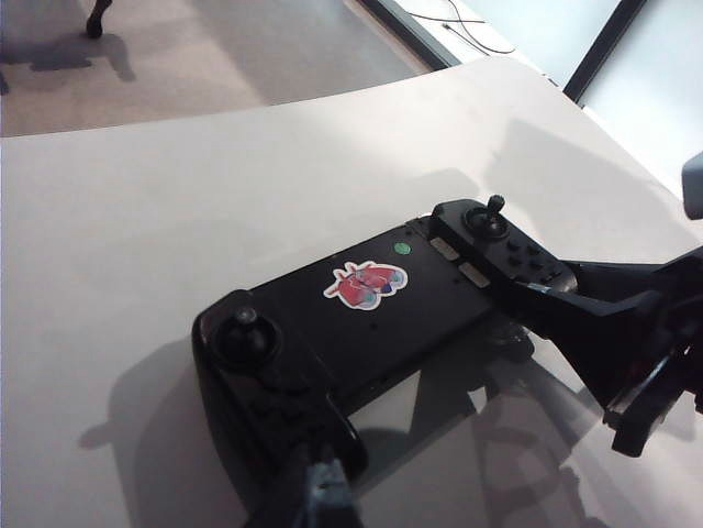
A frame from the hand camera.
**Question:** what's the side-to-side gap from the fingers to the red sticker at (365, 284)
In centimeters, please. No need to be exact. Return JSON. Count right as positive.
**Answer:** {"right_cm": 1}

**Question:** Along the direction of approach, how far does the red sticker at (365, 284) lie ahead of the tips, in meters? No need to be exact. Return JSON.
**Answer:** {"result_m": 0.18}

